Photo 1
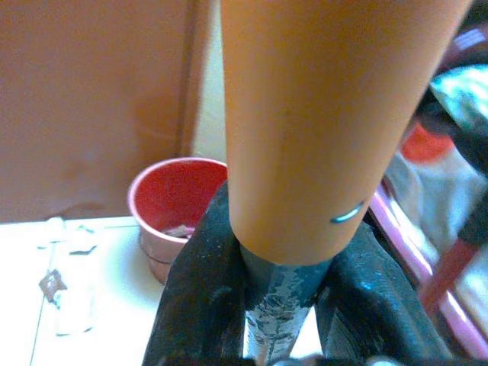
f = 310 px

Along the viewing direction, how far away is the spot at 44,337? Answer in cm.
67.7 cm

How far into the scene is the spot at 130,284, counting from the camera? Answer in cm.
79.9 cm

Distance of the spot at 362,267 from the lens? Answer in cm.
6.2 cm

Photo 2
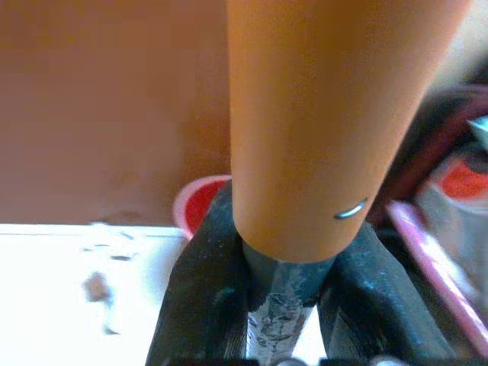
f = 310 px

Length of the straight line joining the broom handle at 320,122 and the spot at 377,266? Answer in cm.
3.3 cm

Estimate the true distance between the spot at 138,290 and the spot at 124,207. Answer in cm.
23.5 cm

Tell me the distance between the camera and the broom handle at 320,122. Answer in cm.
4.8 cm

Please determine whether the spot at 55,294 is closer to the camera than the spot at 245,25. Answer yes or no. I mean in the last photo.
no

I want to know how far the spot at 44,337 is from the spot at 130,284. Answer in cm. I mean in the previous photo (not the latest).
20.3 cm

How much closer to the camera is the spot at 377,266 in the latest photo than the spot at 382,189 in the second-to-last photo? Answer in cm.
74.8 cm

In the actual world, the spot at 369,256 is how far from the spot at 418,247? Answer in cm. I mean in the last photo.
82.0 cm

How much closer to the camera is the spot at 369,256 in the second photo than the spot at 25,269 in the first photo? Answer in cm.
69.2 cm

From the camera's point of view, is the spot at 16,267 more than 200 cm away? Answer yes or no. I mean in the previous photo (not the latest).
no

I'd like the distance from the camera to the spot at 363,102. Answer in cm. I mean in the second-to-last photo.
4.5 cm

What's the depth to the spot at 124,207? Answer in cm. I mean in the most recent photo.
88.1 cm

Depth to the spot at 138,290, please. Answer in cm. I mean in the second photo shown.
81.3 cm

